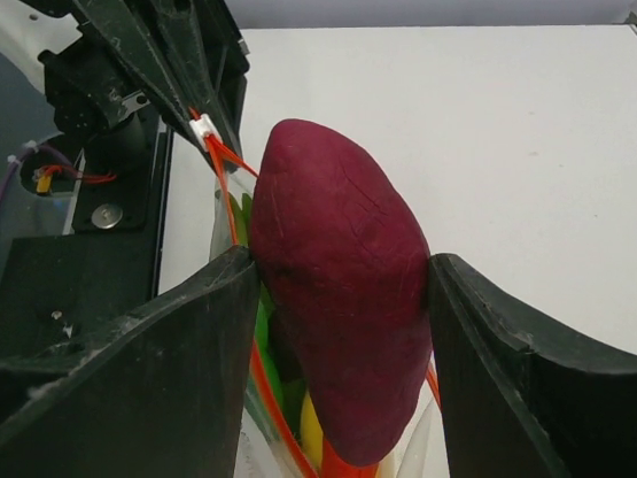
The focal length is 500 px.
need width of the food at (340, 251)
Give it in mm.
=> 47 mm
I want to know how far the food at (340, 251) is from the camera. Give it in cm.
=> 12.5 cm
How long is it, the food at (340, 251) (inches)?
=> 4.0 in
